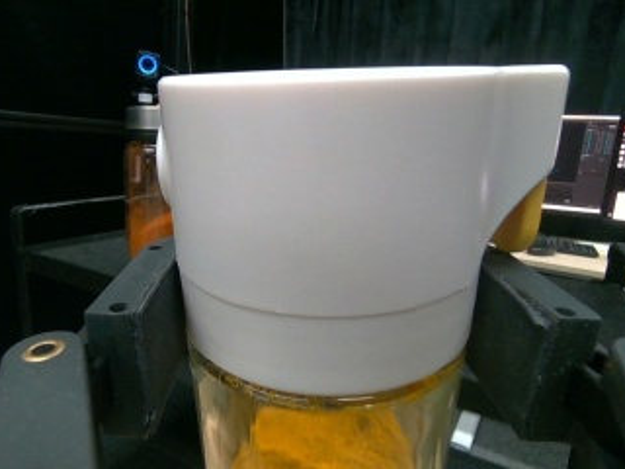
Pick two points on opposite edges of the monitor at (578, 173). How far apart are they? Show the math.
Real size ~ 33.6 cm
Opposite edges: (572, 210), (589, 116)
Size in the image = sqrt((589 - 572)**2 + (210 - 116)**2) = 96 px
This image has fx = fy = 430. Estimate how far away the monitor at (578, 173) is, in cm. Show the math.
Depth = focal length * real size / size in the image = 430 * 33.6 / 96 = 150.5 cm
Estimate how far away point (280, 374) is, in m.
0.07
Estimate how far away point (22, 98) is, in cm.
99.6
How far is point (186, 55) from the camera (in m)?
1.27
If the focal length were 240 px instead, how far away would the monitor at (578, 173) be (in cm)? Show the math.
Depth = focal length * real size / size in the image = 240 * 33.6 / 96 = 84.0 cm
